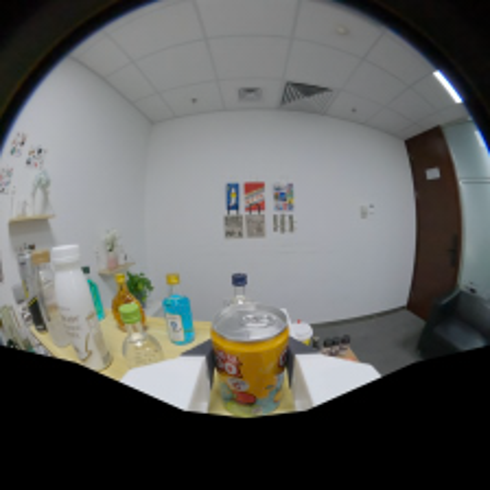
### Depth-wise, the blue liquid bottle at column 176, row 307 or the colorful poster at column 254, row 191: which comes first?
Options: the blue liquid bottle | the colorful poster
the blue liquid bottle

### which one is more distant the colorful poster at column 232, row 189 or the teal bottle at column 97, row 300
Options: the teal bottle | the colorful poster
the colorful poster

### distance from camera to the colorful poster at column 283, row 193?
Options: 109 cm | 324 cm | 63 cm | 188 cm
188 cm

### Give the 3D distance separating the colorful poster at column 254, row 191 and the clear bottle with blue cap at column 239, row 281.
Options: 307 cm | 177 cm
177 cm

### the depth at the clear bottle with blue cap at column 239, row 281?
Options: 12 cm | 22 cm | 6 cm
22 cm

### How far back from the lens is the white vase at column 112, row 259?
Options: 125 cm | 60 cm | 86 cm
125 cm

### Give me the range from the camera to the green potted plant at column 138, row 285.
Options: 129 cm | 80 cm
129 cm

